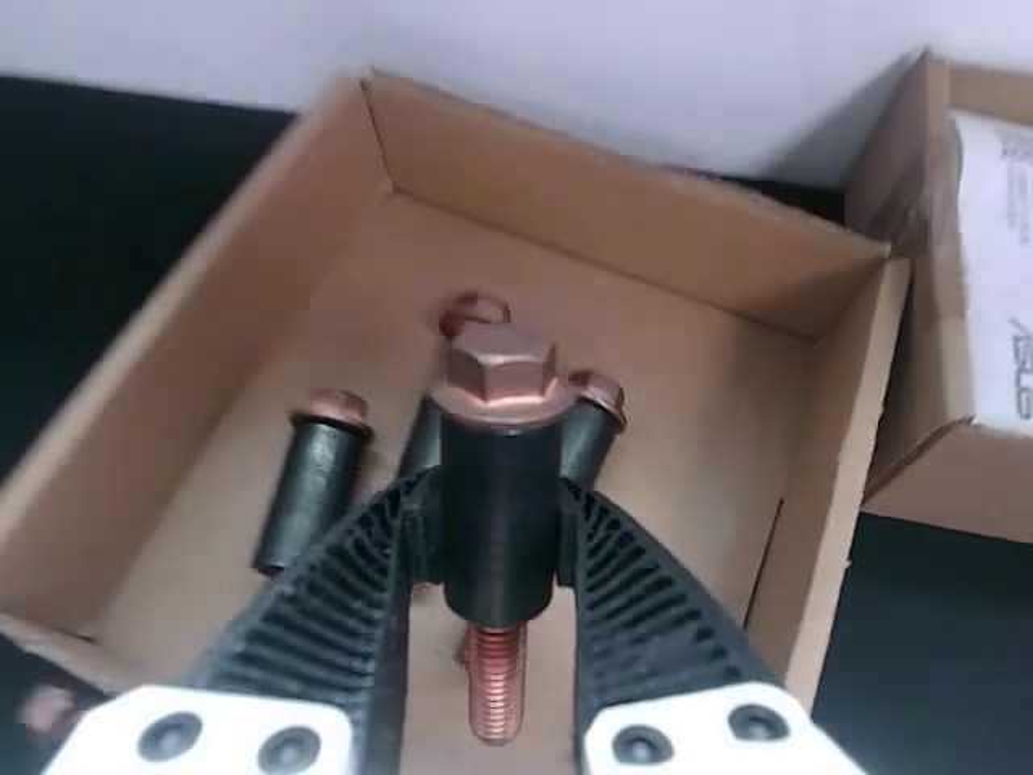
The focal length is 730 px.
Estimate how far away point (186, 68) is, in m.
0.267
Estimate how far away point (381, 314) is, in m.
0.235
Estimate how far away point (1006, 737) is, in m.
0.171
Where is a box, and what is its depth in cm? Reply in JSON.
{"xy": [953, 467], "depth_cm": 17.1}
